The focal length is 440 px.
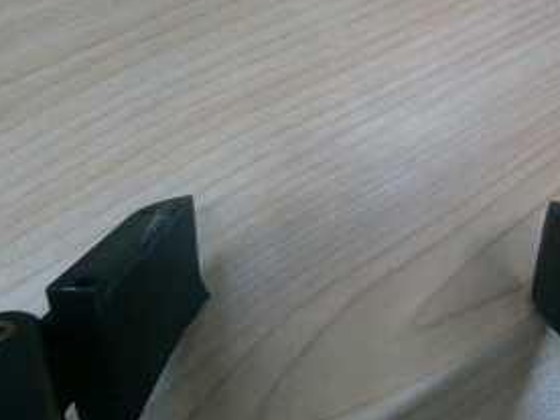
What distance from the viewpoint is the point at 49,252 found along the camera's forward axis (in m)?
0.111

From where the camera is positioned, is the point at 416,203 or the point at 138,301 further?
the point at 416,203

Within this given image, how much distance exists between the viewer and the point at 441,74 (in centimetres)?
12.9

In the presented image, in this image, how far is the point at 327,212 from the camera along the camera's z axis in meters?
0.111

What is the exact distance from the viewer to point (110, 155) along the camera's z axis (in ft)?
0.405

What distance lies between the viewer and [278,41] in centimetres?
13.9

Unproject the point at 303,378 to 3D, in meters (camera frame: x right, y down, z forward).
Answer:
(0.005, 0.036, 0.094)

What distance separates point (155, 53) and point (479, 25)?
104mm

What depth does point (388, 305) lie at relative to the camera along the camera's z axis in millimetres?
99

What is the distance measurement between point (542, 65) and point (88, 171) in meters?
0.136

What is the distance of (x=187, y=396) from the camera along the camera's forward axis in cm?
9.4

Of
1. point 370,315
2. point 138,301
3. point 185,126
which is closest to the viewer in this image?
point 138,301

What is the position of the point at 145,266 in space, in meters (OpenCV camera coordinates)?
(-0.021, 0.009, 0.072)

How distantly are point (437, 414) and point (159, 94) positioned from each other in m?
0.111

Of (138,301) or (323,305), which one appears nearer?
(138,301)

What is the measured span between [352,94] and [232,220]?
5.2cm

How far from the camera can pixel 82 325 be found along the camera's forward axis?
6.4 cm

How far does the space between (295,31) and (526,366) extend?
11.5 centimetres

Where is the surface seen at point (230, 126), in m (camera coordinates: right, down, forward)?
(-0.013, -0.023, 0.125)

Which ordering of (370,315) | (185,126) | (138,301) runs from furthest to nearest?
(185,126)
(370,315)
(138,301)

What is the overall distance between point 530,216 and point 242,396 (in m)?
0.082

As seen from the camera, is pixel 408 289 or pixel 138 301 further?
pixel 408 289

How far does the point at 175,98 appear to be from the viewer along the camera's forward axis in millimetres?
131
